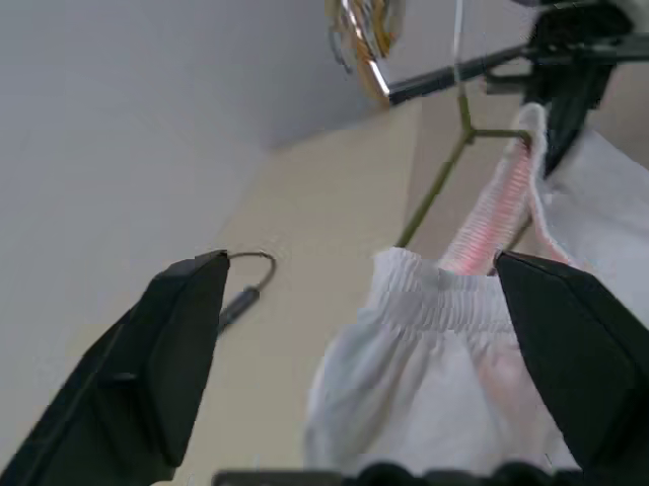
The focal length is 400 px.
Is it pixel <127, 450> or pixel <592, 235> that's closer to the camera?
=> pixel <127, 450>
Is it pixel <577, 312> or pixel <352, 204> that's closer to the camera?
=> pixel <577, 312>
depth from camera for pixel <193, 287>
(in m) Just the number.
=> 0.079
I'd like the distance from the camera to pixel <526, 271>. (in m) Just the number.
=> 0.092
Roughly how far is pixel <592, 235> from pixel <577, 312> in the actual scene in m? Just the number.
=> 0.276
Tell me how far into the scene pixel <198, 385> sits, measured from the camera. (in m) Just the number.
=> 0.080
